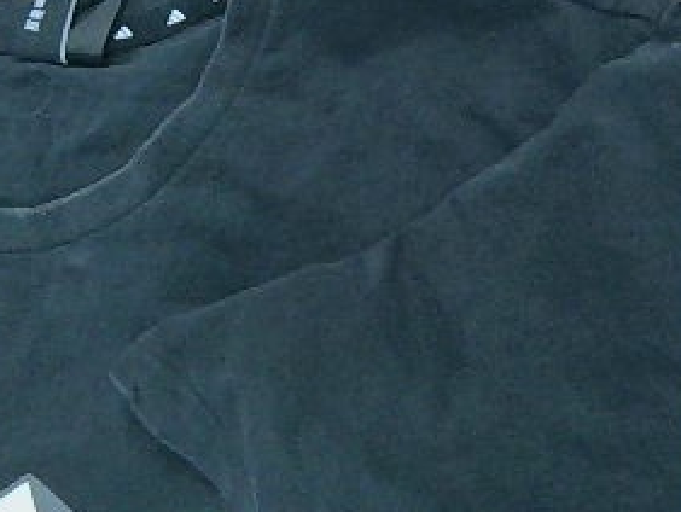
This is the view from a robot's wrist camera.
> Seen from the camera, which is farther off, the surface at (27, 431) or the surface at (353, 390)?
The surface at (27, 431)
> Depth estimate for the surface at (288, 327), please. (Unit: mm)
About 311mm
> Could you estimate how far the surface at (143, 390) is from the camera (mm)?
About 334mm
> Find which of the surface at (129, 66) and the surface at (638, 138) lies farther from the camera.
The surface at (129, 66)
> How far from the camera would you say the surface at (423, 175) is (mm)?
About 342mm
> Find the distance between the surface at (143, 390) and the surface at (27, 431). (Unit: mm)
About 63mm
